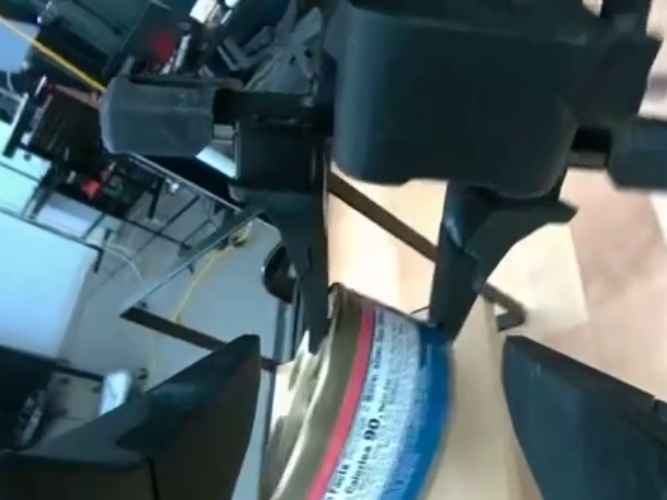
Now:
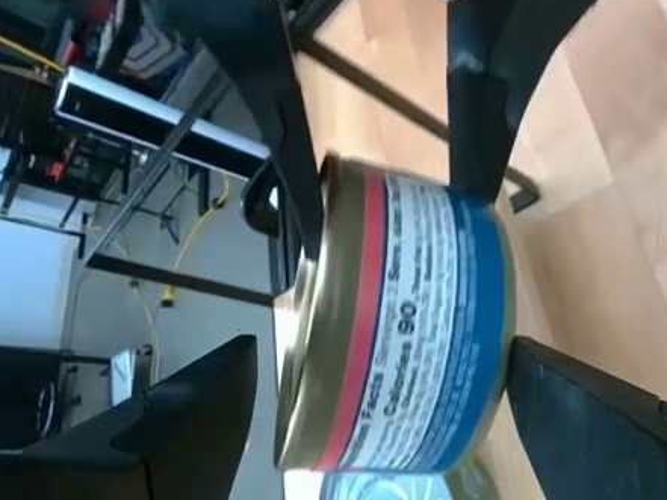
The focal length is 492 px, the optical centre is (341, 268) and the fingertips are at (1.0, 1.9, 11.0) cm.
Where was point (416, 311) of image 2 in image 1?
[379, 425]
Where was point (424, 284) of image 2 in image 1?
[388, 407]
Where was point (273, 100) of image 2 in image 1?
[305, 246]
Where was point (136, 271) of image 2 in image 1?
[150, 318]
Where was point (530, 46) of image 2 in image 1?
[498, 238]
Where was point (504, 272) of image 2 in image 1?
[448, 402]
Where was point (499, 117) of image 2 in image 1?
[466, 282]
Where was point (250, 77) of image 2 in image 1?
[291, 233]
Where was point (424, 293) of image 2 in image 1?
[386, 413]
